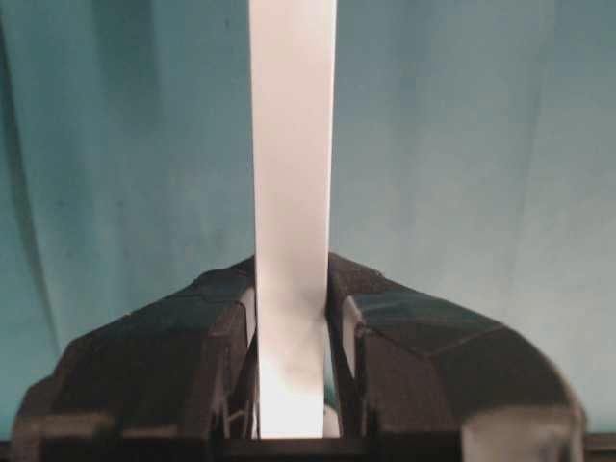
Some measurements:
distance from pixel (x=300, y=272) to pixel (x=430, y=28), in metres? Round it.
Roughly 0.29 metres

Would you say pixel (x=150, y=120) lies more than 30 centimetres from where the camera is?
Yes

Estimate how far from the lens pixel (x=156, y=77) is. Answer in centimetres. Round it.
Roughly 38 centimetres

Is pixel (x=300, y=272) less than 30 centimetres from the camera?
Yes

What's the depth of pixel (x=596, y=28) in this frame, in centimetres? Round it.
Roughly 37 centimetres

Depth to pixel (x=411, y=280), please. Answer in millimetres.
Roughly 426 millimetres

